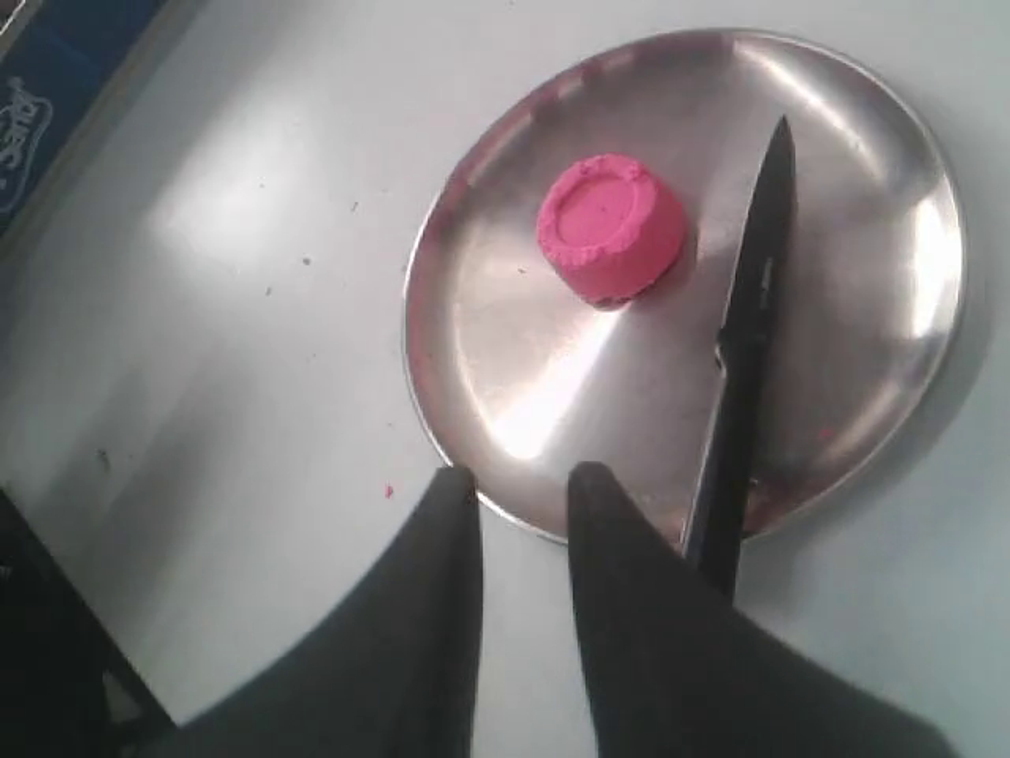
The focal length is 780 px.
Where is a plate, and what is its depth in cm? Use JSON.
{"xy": [534, 382], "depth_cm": 38.0}
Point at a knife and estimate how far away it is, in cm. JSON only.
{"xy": [714, 537], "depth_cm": 29.4}
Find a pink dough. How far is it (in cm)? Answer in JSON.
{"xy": [611, 228], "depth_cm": 35.9}
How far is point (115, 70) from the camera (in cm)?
64.8
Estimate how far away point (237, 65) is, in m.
0.59
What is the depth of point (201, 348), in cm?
49.2
